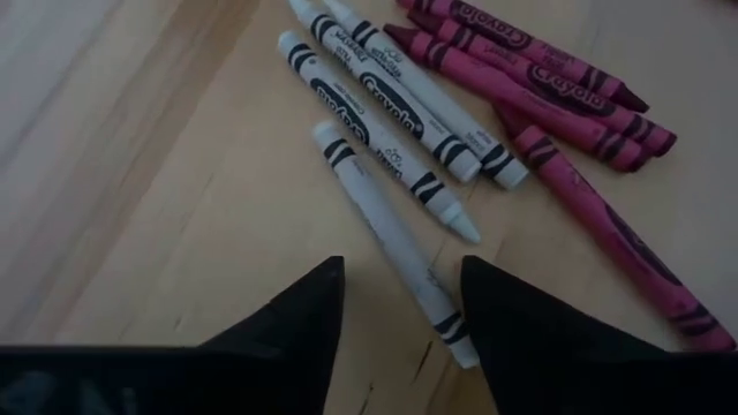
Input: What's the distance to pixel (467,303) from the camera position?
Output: Roughly 100 mm.
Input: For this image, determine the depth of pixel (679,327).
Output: Roughly 102 mm.
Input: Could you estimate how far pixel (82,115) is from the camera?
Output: Roughly 127 mm.
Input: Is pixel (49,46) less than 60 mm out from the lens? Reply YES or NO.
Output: NO.
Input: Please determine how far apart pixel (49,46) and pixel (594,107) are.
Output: Roughly 189 mm.
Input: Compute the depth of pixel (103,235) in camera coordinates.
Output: Roughly 118 mm.
